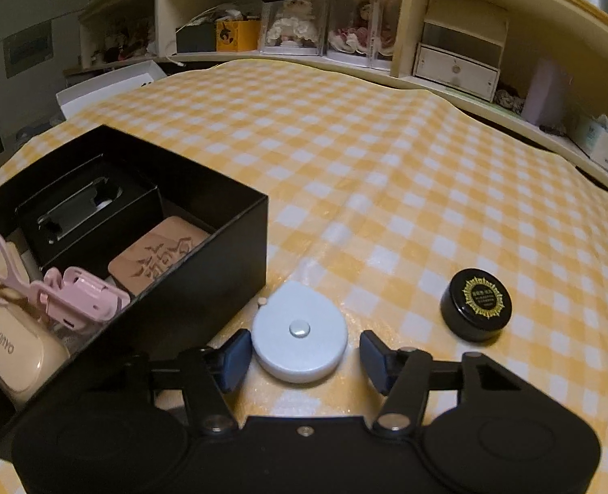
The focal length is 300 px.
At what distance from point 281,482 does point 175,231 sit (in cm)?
17.4

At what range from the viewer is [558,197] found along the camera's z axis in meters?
0.272

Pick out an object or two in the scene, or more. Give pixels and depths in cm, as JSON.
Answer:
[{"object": "gold emblem", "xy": [478, 304], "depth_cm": 16.2}, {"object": "open black cardboard box", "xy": [205, 264], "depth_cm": 12.2}, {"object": "round white tape measure", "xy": [300, 333], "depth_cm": 15.0}, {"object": "yellow-checked tablecloth", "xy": [383, 175], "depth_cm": 26.6}]

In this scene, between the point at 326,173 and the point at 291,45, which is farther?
the point at 291,45

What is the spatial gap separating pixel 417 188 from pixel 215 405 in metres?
0.255

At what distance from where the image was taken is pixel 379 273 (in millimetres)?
197

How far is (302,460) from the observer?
4.4 centimetres

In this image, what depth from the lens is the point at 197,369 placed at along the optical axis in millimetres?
77

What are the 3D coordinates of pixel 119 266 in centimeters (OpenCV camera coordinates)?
(-11.3, 1.1, 15.9)

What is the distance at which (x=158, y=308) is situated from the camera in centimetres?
10.6

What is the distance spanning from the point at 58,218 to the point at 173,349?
0.161m

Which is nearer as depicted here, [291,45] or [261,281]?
[261,281]

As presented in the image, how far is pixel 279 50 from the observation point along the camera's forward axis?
59.0cm

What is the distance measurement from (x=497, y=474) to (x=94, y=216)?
0.766ft

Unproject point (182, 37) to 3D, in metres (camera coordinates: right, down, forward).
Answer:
(-0.359, -0.624, 0.675)

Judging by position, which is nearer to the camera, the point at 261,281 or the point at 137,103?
the point at 261,281

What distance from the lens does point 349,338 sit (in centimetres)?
16.4

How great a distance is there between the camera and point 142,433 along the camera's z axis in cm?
4.5
